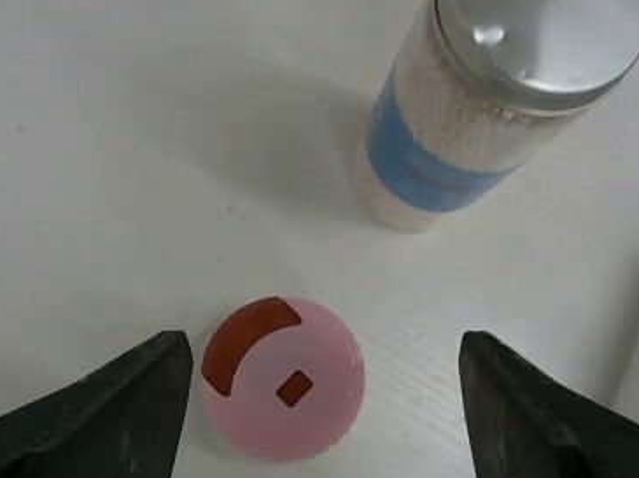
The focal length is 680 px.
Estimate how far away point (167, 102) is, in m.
0.310
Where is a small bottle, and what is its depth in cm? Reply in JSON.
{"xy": [534, 18], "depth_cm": 17.4}
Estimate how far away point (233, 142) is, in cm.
31.1
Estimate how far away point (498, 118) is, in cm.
19.2
